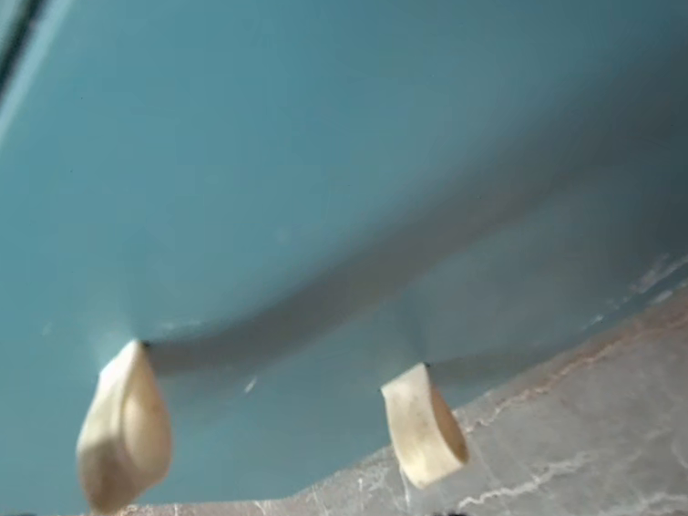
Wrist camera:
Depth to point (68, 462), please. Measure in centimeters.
13.9

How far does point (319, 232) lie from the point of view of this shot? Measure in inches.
3.4

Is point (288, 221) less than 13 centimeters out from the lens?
yes

